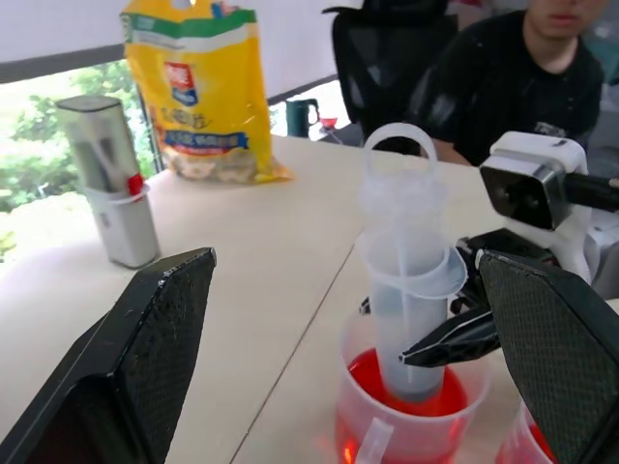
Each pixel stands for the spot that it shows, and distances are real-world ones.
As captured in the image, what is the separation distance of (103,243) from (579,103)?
1.017m

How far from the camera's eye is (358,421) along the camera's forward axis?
216mm

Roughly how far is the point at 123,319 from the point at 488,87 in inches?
38.61

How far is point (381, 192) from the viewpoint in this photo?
155mm

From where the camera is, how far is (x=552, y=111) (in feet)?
2.852

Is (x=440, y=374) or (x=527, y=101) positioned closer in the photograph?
(x=440, y=374)

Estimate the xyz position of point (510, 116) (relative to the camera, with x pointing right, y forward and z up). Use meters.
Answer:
(0.471, 0.880, 0.279)

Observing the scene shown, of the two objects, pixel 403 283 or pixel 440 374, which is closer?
pixel 403 283

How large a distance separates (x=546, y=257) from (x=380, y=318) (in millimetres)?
104

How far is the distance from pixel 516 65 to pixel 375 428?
35.84 inches

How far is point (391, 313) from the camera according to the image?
18.0 centimetres

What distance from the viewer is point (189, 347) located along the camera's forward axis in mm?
80

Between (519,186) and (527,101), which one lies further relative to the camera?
(527,101)

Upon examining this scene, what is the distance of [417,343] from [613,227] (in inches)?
6.48

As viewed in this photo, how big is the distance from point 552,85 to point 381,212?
3.049 ft

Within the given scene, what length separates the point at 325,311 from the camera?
39.5 centimetres

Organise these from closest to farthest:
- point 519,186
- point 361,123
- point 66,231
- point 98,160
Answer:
point 519,186
point 98,160
point 66,231
point 361,123

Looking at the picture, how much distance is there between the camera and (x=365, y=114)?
1.157 metres

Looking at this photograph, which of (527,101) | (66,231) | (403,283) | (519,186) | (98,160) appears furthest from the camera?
(527,101)

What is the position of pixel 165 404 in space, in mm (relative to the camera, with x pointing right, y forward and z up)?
(-26, 69, -31)

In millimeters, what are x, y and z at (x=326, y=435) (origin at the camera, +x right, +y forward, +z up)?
(13, 287, -152)

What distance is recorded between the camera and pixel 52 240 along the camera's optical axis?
1.573ft

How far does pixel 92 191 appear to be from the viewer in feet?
1.295
